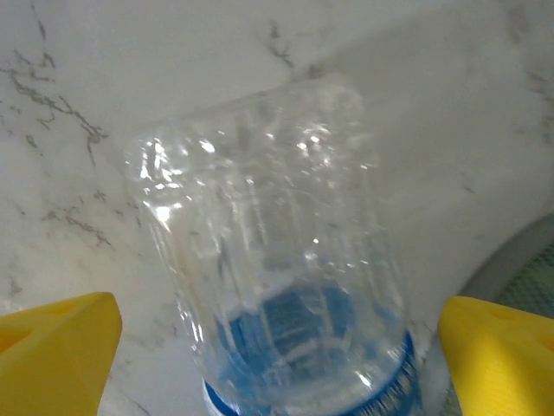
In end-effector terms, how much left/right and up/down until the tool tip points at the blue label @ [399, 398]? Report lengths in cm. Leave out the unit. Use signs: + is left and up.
-3.1, -1.2
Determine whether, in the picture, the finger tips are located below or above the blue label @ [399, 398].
above
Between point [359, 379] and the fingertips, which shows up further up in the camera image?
the fingertips
